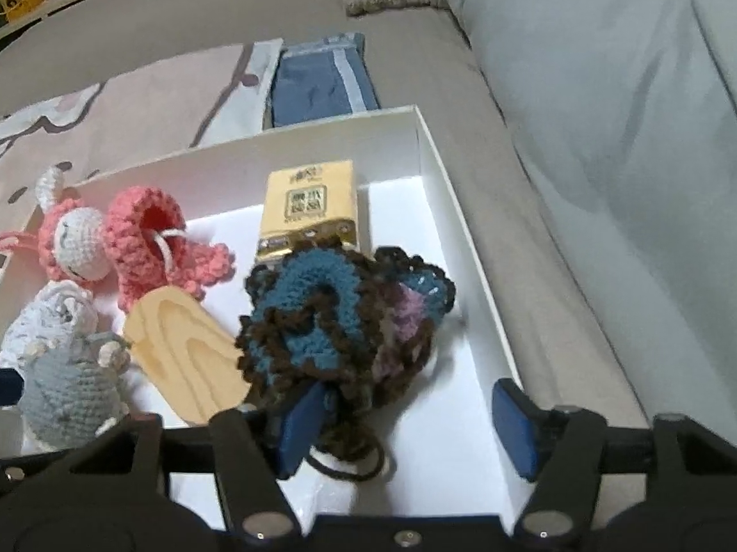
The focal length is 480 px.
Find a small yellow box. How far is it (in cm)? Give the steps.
Pixel: (310, 203)
Opposite edges: (261, 218), (357, 206)
Apparent span = √((357 - 261)² + (218 - 206)²) = 97 px
Real span ≈ 5.1 cm
Distance = focal length · real span / apparent span = 480 · 5.1 / 97 = 25.2 cm
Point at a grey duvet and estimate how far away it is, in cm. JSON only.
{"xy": [705, 96], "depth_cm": 20.1}
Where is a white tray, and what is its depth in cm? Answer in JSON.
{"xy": [449, 465], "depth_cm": 18.0}
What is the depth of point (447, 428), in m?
0.19
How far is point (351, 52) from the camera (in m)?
0.40
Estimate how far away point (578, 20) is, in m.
0.27
